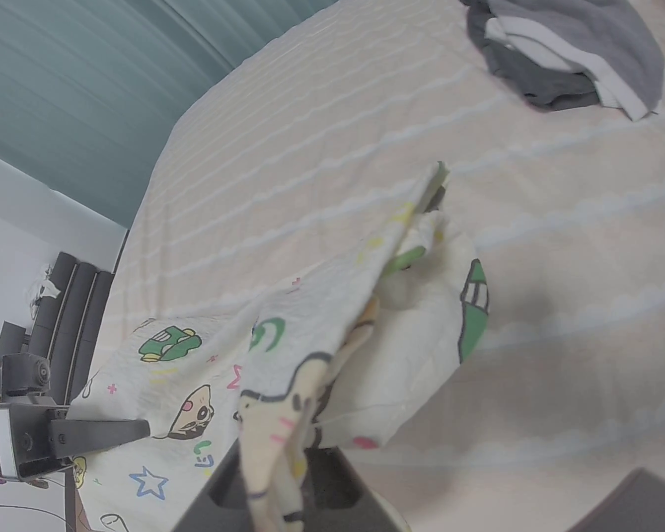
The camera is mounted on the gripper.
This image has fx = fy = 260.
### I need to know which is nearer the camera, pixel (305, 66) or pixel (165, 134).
pixel (305, 66)

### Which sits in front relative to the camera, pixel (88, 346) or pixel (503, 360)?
pixel (503, 360)

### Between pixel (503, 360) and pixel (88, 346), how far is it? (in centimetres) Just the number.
222.3

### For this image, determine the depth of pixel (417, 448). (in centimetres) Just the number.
15.7

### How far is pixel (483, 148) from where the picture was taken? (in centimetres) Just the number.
22.9

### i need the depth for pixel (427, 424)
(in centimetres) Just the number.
16.3

